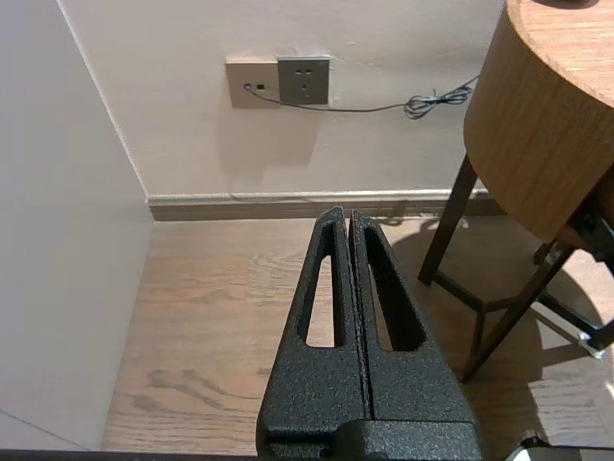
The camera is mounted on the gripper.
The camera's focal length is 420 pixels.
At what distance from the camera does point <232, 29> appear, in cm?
Roughly 60.3 centimeters.
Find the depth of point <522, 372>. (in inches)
27.9 inches, roughly.
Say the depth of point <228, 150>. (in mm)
About 778 millimeters.
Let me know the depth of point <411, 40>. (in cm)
It's about 62.1 centimeters away.
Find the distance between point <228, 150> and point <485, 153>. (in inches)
My estimate is 19.2 inches.
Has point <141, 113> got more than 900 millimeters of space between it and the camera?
Nope
